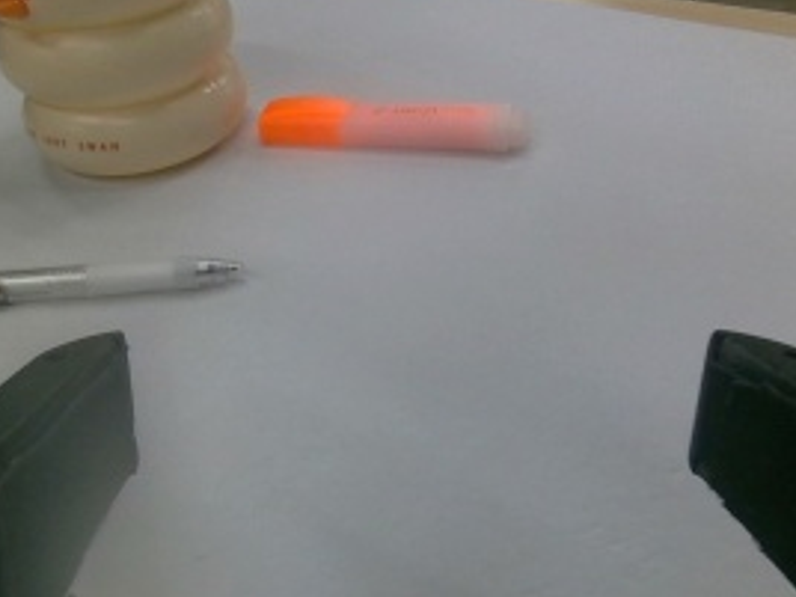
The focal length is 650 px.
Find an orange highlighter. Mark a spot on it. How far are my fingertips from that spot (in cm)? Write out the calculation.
Where the fingertips would meet: at (406, 354), depth ≈ 11.2 cm
Orange highlighter: at (316, 120), depth ≈ 28.9 cm
Forward = object depth - fingertip depth = 28.9 - 11.2 = 17.7 cm
Right of the fingertips ≈ -2.6 cm
Down from the fingertips ≈ -9.5 cm
Straight-line distance = √(forward² + right² + down²) = √(17.7² + (-2.6)² + (-9.5)²) = 20.3 cm
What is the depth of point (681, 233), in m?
0.23
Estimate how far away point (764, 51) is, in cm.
33.5
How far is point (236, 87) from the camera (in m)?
0.30
